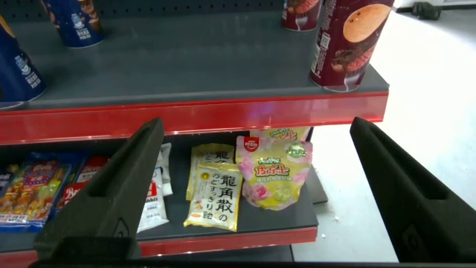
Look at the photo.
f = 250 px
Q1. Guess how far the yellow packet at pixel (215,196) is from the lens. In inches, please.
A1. 26.3 in

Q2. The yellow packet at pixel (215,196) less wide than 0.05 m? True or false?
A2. False

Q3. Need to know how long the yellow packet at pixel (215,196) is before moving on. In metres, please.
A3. 0.182 m

